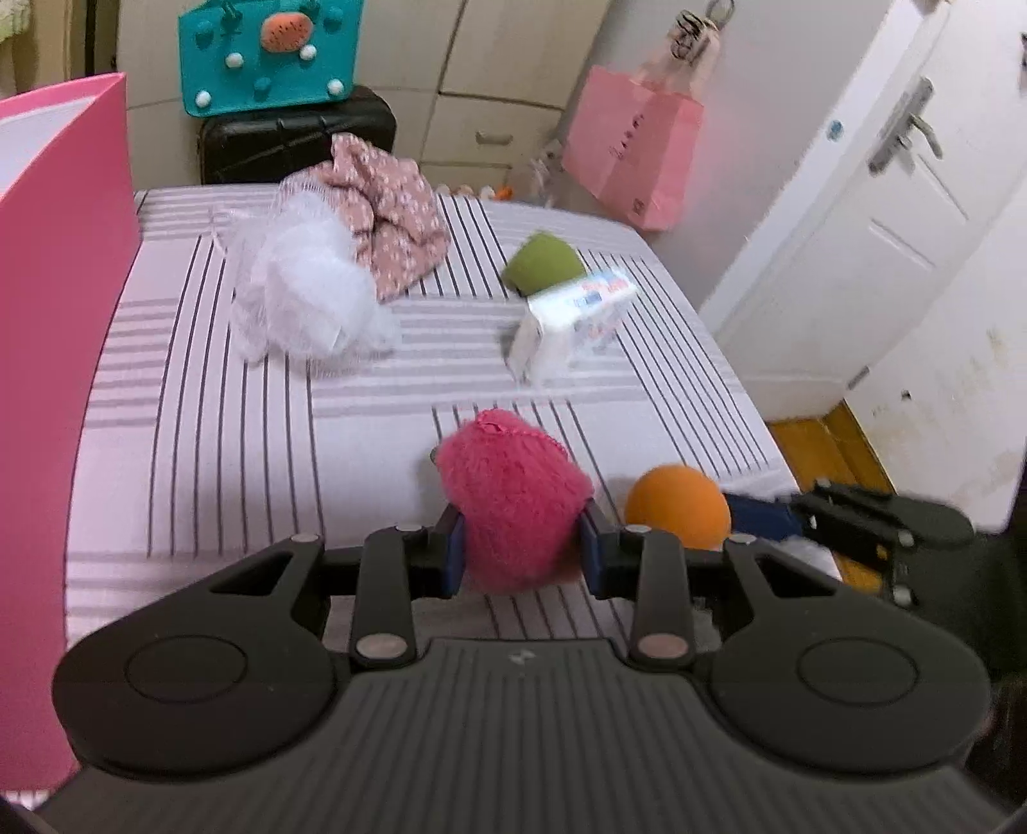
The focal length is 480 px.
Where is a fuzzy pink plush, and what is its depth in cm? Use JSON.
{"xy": [515, 485], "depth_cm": 14.2}
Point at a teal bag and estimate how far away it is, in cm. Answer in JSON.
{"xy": [244, 53], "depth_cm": 50.4}
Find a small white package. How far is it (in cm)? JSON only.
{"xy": [572, 319], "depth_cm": 22.8}
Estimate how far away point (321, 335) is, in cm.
17.9
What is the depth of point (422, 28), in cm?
75.2
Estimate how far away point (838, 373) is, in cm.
125.1
